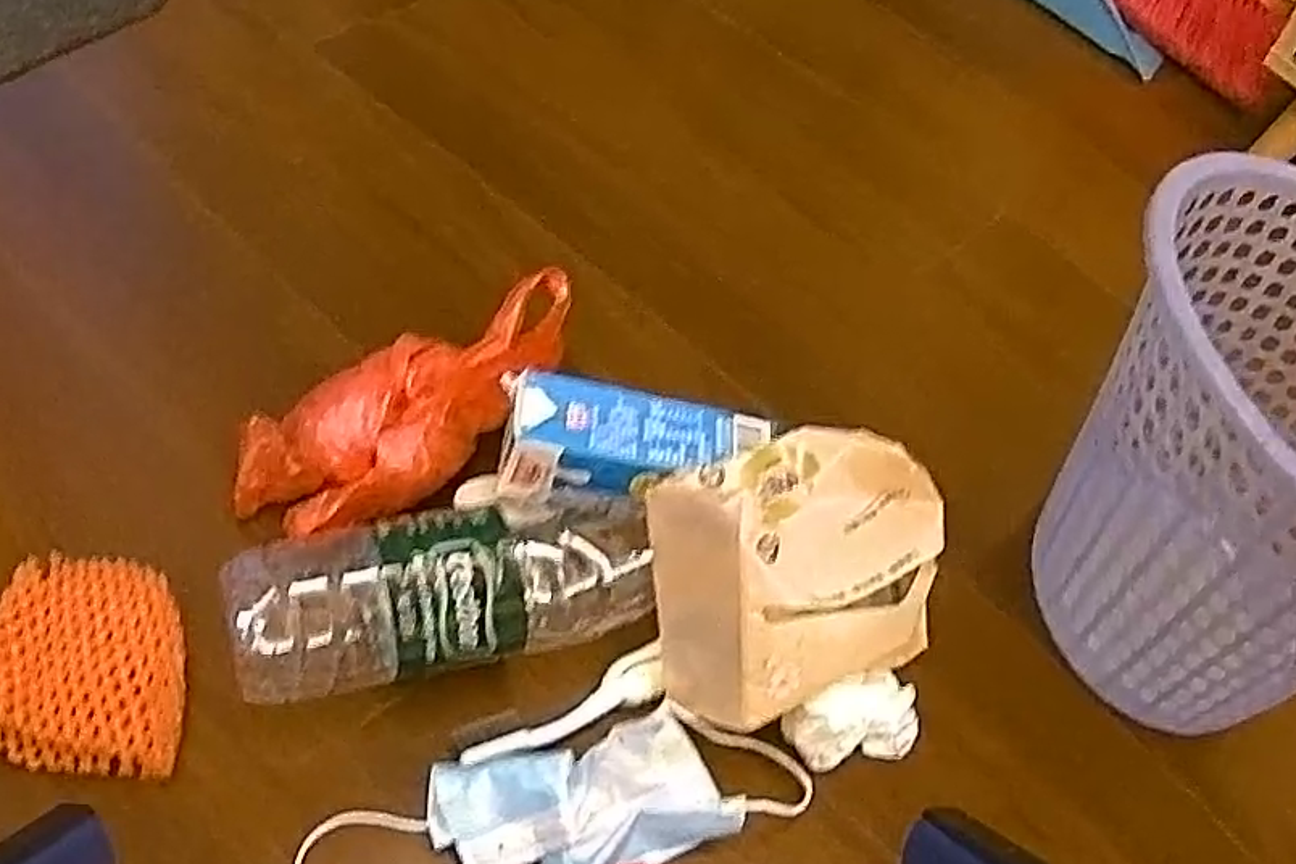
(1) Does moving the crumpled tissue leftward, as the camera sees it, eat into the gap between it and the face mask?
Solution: yes
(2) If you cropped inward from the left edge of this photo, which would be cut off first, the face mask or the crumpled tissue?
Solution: the face mask
